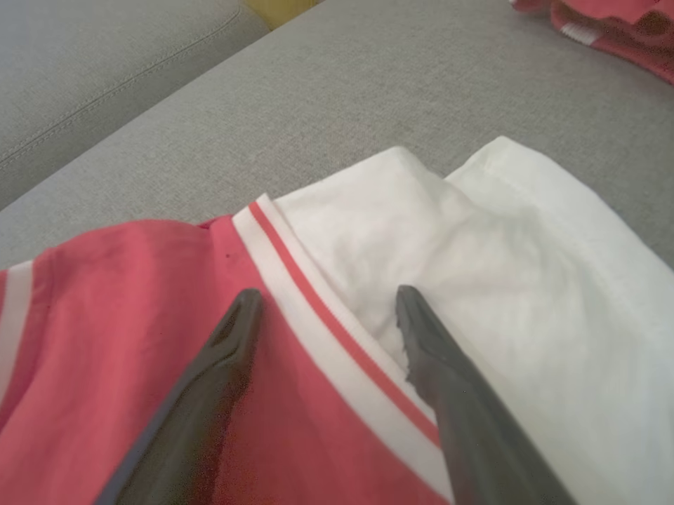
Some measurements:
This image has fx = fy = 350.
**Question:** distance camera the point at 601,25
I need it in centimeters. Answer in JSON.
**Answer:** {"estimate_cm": 18}

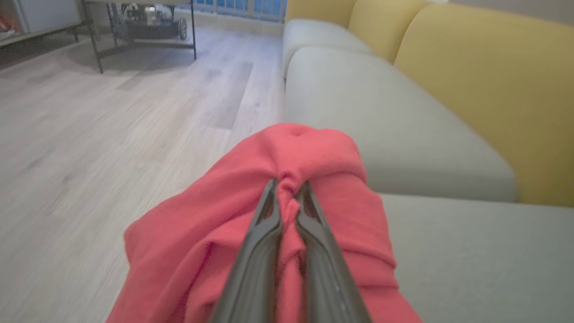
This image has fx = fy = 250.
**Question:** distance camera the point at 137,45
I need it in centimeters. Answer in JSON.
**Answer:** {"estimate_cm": 178}

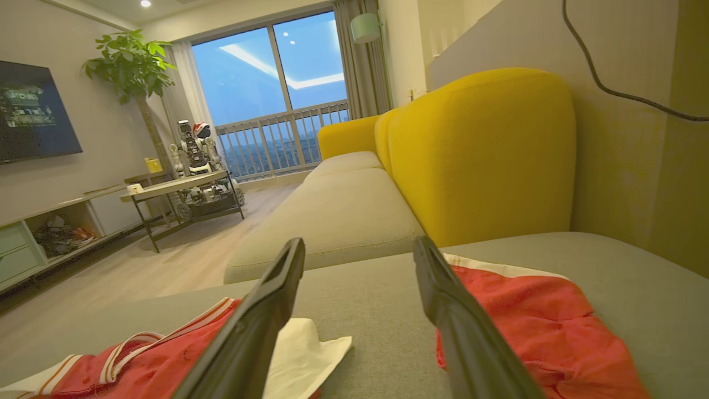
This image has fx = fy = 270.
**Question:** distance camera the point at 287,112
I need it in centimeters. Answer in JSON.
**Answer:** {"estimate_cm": 350}

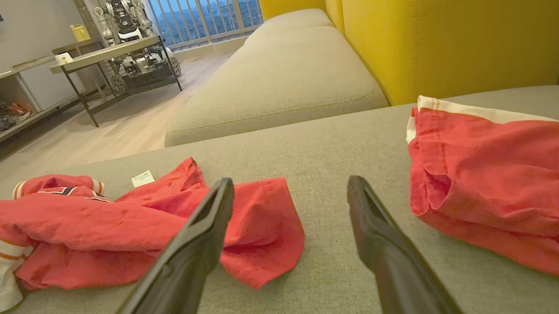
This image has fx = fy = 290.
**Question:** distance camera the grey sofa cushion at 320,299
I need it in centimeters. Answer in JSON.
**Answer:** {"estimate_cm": 20}

